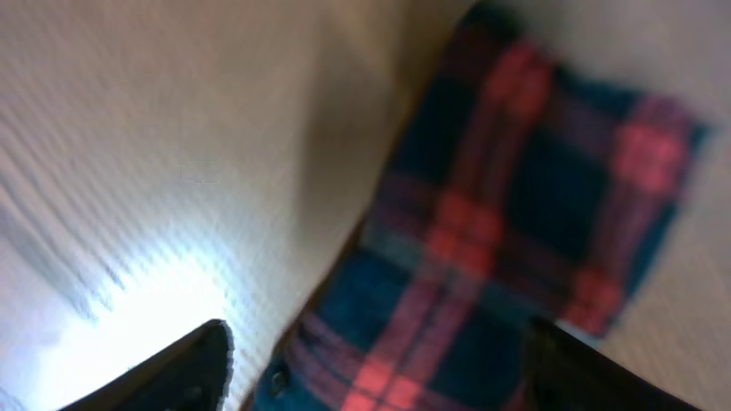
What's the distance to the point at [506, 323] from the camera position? ~7.0 inches.
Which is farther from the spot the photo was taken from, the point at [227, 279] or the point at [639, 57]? The point at [639, 57].
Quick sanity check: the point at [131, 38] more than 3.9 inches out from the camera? Yes.
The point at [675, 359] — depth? ~10.8 inches.
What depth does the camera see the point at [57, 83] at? ~6.9 inches.
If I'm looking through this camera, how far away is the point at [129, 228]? ~7.3 inches.
